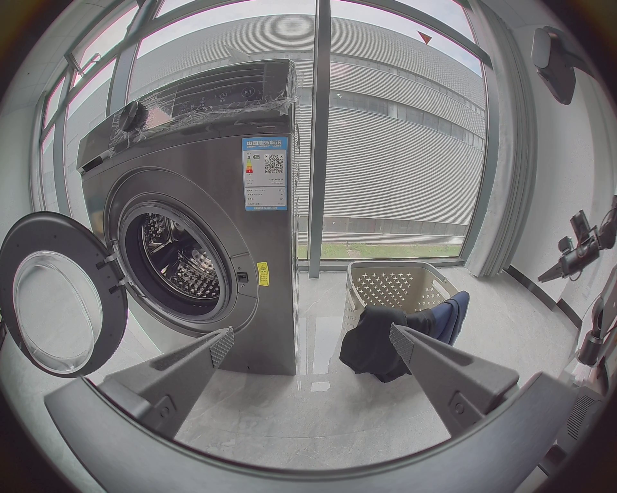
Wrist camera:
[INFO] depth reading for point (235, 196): 24.4cm.
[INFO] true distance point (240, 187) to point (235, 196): 1.7cm.
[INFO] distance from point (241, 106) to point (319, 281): 100.8cm.
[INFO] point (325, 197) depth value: 102.6cm.
